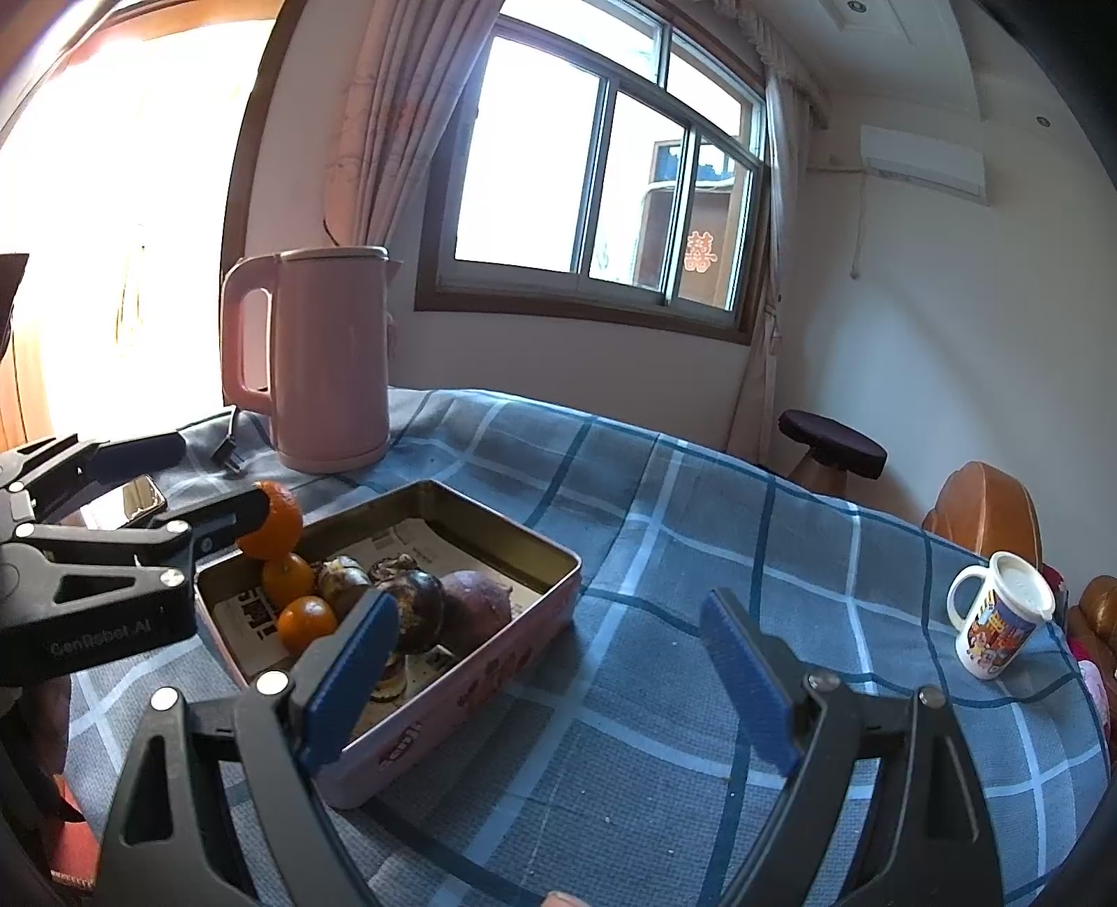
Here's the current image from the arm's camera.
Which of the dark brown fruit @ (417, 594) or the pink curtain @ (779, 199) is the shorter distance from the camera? The dark brown fruit.
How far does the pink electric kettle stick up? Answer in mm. 202 mm.
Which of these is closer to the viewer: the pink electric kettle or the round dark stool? The pink electric kettle.
